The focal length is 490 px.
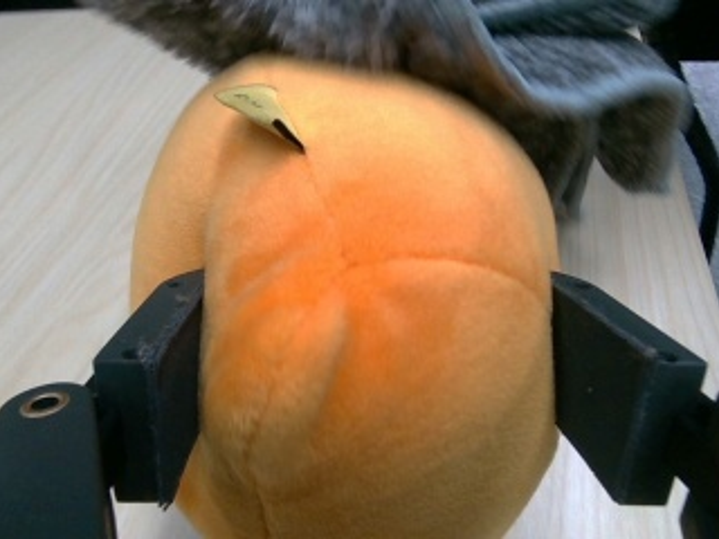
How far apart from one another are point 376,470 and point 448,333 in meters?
0.020

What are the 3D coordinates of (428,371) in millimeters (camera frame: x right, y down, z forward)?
(9, 14, 65)

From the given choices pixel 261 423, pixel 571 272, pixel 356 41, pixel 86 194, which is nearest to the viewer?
pixel 261 423

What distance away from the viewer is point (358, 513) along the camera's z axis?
6.6cm

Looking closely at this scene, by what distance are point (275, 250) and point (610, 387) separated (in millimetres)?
51

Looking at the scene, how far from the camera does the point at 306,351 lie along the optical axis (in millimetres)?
62

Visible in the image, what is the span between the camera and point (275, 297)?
2.63 inches

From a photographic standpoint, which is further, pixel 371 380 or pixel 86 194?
pixel 86 194

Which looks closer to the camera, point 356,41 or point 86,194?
point 356,41

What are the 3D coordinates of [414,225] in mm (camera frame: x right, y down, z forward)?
(7, -6, 68)

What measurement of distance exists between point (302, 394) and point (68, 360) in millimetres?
170

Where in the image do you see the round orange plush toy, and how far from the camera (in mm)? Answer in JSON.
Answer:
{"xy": [369, 326], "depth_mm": 65}

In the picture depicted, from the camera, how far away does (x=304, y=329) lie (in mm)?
63

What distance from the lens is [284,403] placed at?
62 mm

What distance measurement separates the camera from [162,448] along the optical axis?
0.067m

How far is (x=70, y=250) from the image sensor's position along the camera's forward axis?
23.2cm

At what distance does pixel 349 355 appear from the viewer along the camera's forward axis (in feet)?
0.210
